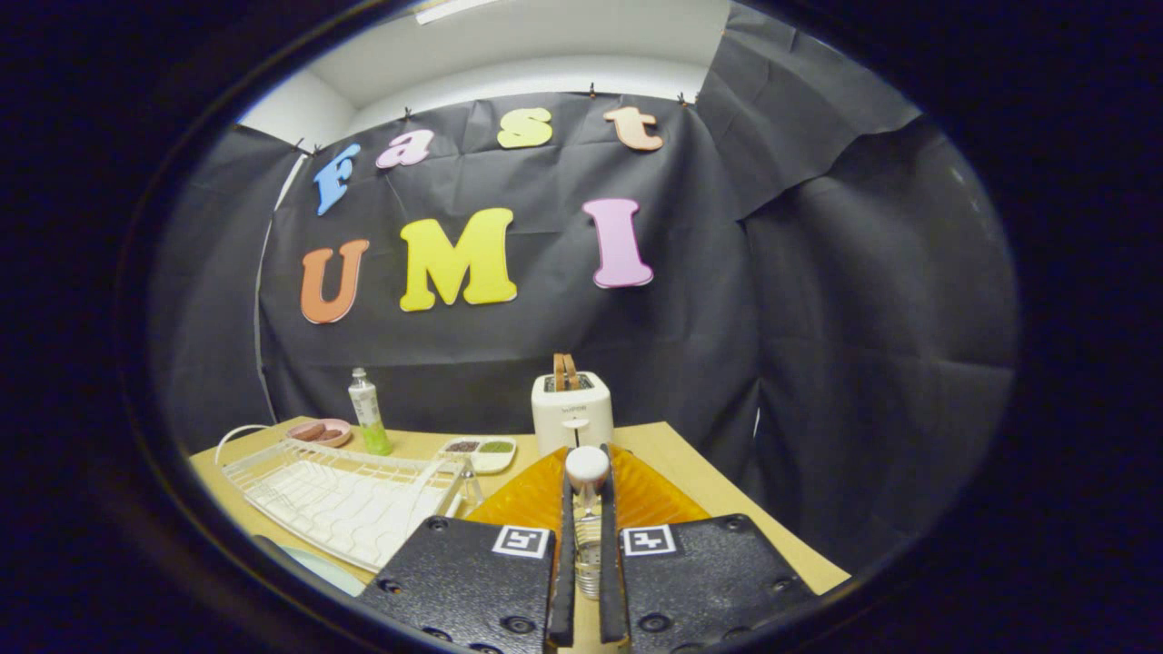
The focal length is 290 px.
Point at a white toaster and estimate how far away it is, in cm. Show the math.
Location: (571, 411)
Edge pixels: (533, 416), (611, 405)
Size in pixels = √((611 - 533)² + (416 - 405)²) = 79 px
Physical size ≈ 11.1 cm
Depth = focal length × physical size / size in pixels = 290 × 11.1 / 79 = 40.7 cm
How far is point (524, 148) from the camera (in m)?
0.773
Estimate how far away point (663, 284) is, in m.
0.788
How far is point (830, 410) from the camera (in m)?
0.476
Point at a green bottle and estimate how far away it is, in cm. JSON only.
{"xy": [361, 389], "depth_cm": 44.8}
